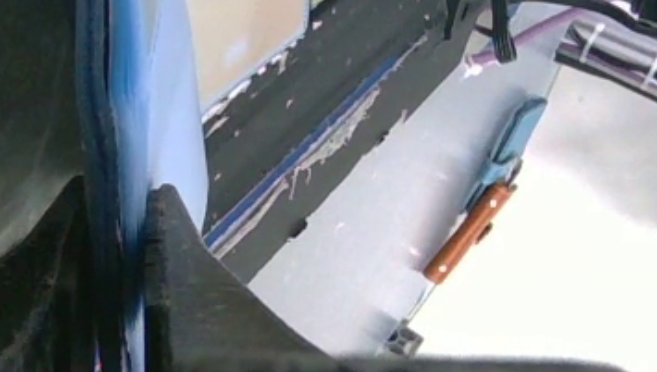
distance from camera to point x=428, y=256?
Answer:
approx. 75.5 centimeters
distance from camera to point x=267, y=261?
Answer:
approx. 34.9 centimeters
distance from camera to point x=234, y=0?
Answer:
approx. 21.3 centimeters
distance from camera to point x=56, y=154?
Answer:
approx. 18.3 centimeters
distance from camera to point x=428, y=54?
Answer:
approx. 40.0 centimeters
